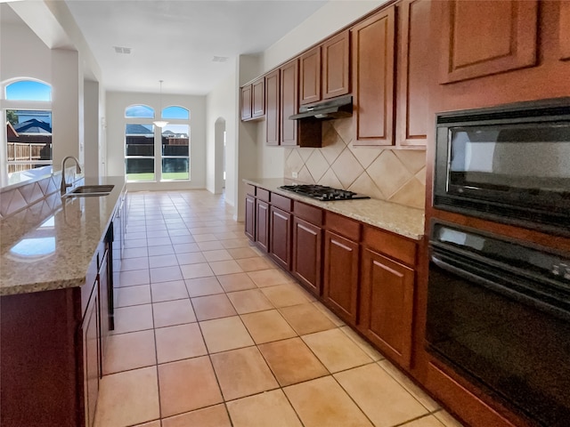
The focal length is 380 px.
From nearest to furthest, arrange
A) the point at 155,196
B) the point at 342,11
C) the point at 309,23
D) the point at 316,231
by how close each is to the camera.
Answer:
the point at 316,231
the point at 342,11
the point at 309,23
the point at 155,196

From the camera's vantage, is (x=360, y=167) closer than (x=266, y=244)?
Yes

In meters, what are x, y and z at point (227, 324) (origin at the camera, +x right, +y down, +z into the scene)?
(-0.43, 0.83, 2.85)

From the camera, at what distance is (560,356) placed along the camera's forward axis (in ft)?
4.26

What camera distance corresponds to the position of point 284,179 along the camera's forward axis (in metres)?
5.32

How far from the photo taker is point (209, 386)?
211 centimetres

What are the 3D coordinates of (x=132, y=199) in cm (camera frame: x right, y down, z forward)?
(-375, -34, 933)

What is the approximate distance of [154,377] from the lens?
2.19 m

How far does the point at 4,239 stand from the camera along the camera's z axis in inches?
68.8

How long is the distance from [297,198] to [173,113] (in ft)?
29.3

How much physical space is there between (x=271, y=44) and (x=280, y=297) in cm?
415

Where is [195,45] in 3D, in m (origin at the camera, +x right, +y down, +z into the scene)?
(-1.39, -2.61, 5.91)

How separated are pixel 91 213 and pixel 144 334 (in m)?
0.92

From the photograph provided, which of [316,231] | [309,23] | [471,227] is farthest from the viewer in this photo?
[309,23]

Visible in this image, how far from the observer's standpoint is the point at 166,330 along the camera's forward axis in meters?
2.75

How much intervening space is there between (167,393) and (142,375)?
249 mm

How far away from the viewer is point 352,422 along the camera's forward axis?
6.06ft

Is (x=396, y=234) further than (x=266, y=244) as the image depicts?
No

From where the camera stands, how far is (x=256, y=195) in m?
4.72

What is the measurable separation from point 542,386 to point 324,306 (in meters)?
1.91

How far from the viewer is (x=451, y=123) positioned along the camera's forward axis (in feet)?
5.61

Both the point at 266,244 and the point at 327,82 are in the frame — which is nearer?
the point at 327,82

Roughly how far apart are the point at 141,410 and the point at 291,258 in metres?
2.01
